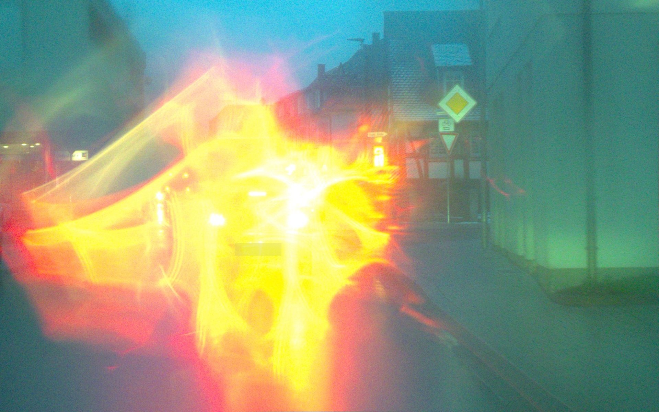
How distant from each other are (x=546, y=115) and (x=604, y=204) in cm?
141

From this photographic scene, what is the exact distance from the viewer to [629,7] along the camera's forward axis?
13.8m

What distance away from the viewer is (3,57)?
53526 mm

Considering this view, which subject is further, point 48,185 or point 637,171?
point 48,185

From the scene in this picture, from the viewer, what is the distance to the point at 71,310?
5409cm

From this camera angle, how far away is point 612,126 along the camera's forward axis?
13900 mm

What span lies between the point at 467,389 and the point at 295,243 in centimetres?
791

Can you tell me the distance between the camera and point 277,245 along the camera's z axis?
1760cm

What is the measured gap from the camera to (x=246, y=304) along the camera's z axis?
17.6 meters

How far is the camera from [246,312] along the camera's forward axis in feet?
57.6

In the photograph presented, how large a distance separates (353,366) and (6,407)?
3.05 m

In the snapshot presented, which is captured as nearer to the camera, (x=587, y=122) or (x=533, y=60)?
(x=587, y=122)

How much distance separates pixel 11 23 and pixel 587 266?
44179 mm

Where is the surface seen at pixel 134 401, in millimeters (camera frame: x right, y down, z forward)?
(-1322, 1355, 8037)

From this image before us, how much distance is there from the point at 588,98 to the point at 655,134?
0.89 metres

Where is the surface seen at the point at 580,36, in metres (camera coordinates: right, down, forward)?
(2.99, -1.93, 13.90)

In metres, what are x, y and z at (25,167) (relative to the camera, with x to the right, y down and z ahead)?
(-13.69, -1.57, 53.38)

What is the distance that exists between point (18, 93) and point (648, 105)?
43.9 metres

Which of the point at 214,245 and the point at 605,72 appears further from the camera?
the point at 214,245

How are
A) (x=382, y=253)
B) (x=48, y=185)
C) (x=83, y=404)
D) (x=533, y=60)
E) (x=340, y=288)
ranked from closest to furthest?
(x=83, y=404), (x=533, y=60), (x=340, y=288), (x=382, y=253), (x=48, y=185)

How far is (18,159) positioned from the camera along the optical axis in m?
53.0

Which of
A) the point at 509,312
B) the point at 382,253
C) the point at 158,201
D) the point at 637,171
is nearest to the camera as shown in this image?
the point at 509,312

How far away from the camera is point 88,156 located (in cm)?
5434
